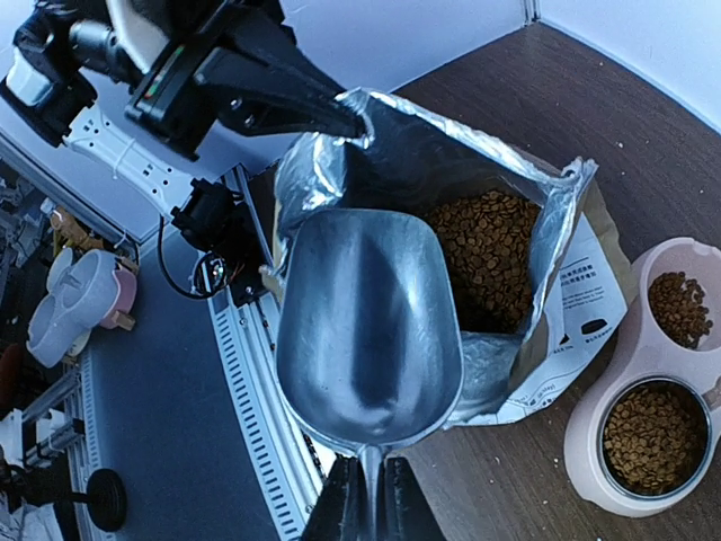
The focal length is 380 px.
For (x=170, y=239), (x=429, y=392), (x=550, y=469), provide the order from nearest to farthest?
(x=429, y=392), (x=550, y=469), (x=170, y=239)

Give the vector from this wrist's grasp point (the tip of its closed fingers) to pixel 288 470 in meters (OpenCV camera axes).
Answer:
(-0.094, 0.187, 0.314)

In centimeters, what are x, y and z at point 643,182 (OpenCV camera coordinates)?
(37.6, -11.6, 41.5)

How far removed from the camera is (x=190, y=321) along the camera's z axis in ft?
1.860

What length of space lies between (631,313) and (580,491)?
0.188 meters

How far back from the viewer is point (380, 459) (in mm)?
85

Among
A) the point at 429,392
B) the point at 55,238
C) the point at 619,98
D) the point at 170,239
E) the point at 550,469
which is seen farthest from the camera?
the point at 55,238

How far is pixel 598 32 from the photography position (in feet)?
1.788

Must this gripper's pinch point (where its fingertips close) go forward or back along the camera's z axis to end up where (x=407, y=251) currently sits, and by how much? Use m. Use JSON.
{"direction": "forward", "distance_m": 0.059}

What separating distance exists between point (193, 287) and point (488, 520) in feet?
1.797

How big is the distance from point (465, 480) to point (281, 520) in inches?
8.69

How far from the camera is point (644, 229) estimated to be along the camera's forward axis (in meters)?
0.389

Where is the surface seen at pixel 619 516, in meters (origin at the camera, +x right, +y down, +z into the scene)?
(0.252, 0.248, 0.266)

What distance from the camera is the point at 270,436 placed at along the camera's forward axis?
0.434 m

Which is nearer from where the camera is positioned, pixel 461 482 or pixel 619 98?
pixel 461 482

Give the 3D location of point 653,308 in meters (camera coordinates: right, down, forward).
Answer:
(0.314, 0.044, 0.334)

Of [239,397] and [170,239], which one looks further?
[170,239]

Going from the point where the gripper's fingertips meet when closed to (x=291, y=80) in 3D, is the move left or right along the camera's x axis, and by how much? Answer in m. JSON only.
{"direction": "left", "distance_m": 0.035}

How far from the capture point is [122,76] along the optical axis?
17.1 cm

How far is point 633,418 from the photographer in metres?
0.280

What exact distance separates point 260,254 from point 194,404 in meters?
0.248

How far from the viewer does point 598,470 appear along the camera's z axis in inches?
10.30

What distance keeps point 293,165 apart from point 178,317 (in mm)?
491

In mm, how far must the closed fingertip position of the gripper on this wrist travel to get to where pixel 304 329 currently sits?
52

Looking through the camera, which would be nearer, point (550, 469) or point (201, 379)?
point (550, 469)

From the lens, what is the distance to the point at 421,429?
0.321ft

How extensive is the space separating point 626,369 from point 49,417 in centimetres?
100.3
